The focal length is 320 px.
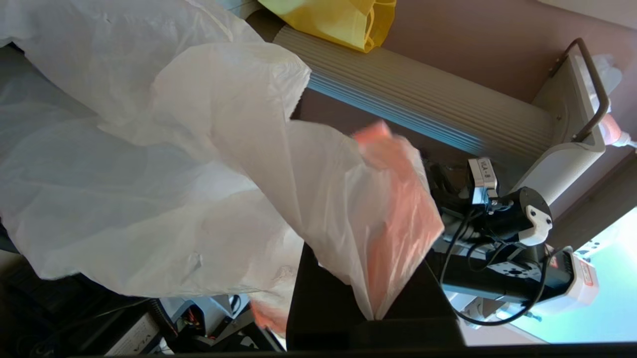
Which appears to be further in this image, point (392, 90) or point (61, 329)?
point (392, 90)

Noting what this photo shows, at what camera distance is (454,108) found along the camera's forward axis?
26.83 inches

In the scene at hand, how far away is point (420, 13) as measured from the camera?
0.927 meters

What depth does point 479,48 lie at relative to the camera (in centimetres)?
91.4

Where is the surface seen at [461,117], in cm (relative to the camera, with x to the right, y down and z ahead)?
(29.9, -13.9, 67.8)

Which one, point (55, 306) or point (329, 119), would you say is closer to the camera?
point (55, 306)

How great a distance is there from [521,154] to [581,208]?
0.594 meters

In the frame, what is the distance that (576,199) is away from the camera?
41.65 inches

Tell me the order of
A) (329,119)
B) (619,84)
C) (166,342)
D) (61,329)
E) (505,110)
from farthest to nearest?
1. (329,119)
2. (619,84)
3. (505,110)
4. (166,342)
5. (61,329)

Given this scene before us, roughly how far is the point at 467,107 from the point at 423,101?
9.2cm

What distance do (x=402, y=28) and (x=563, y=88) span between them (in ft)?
1.527

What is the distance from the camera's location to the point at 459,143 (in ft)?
2.263

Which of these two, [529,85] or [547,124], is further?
[529,85]

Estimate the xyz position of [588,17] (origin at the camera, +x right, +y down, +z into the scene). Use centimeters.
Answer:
(64.5, -39.7, 76.6)

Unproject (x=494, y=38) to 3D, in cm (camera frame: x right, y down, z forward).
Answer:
(48.4, -40.0, 88.1)

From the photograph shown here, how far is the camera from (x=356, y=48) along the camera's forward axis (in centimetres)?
69.6

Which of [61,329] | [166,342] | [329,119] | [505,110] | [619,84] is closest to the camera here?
[61,329]

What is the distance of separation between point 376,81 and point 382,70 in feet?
0.096

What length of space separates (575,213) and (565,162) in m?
0.689

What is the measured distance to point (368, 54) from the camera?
72.2 cm

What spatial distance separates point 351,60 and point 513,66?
0.514 metres

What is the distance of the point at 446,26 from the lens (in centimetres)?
91.8

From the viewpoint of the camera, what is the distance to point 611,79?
79.7 cm
